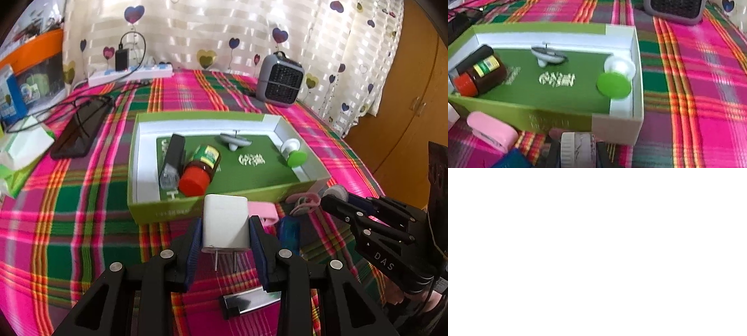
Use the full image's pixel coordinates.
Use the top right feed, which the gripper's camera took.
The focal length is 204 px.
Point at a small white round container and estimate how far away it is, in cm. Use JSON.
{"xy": [577, 156], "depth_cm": 10.2}
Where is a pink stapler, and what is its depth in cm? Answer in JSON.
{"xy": [492, 131], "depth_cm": 15.4}
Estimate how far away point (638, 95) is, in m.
0.167
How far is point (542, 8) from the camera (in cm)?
38.1
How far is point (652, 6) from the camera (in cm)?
31.5
